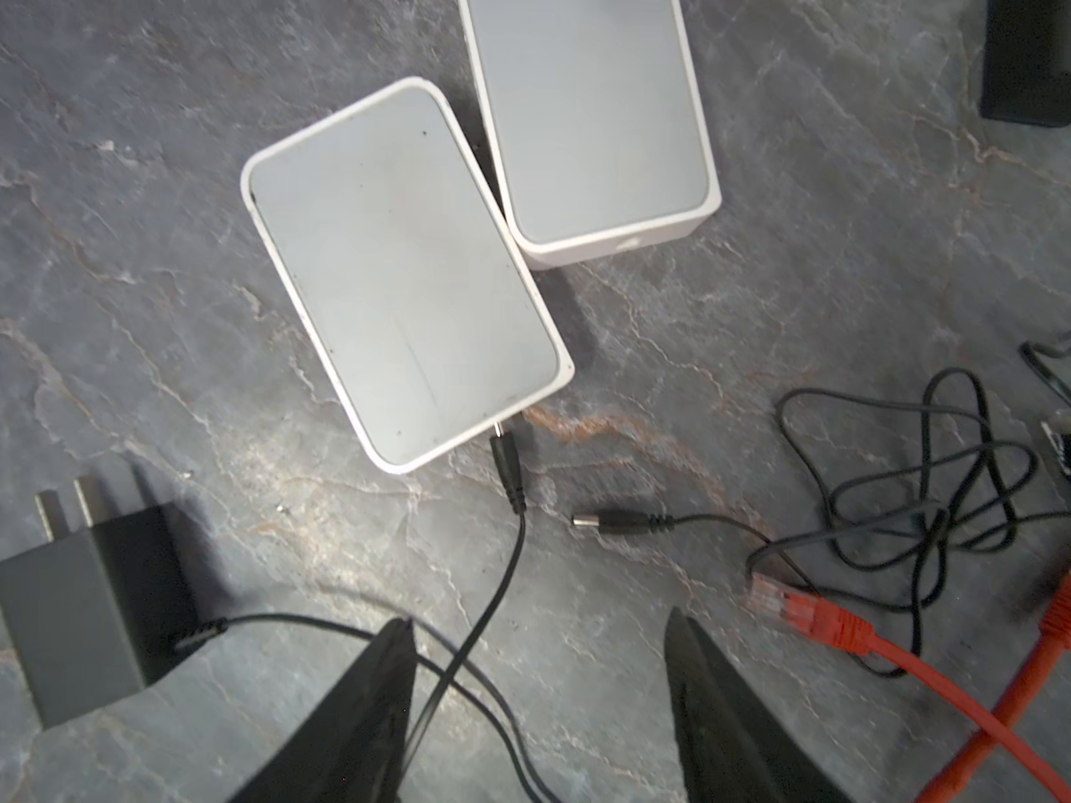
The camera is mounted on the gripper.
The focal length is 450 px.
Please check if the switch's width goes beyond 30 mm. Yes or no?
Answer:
yes
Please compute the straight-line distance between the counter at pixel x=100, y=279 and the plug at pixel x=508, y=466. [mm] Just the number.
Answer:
157
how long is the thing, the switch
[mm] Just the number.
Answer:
105
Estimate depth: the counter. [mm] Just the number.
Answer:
158
